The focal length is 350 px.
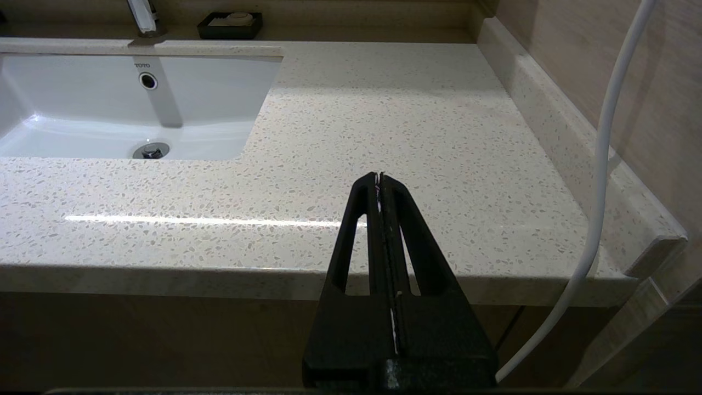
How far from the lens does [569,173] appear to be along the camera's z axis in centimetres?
29.4

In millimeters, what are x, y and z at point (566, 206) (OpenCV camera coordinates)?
(172, 6, 281)

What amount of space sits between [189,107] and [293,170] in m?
0.397

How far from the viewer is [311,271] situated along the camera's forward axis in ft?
0.772

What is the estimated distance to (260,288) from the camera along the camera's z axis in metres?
0.248

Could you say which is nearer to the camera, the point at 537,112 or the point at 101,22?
the point at 537,112

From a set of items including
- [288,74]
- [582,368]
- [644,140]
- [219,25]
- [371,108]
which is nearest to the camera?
[644,140]

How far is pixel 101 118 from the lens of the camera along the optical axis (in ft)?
2.047

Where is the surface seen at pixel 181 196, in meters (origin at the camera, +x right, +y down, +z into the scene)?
(-0.142, -0.002, 0.291)

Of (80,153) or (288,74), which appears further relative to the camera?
(80,153)

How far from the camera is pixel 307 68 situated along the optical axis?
48.2 cm

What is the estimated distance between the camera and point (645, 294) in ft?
0.760

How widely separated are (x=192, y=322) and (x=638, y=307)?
340 mm

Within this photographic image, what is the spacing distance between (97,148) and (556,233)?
0.680 meters

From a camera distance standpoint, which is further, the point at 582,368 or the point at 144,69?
the point at 144,69

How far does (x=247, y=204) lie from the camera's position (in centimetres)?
28.2

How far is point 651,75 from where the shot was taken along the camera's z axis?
0.771 ft

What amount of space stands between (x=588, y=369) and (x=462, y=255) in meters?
0.161

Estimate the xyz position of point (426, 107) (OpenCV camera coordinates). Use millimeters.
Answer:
(83, -103, 396)

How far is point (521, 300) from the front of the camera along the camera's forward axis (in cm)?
24.7

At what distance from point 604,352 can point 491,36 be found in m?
0.405

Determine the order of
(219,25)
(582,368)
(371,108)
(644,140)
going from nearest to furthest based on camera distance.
1. (644,140)
2. (582,368)
3. (371,108)
4. (219,25)

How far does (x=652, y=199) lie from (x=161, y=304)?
0.368m
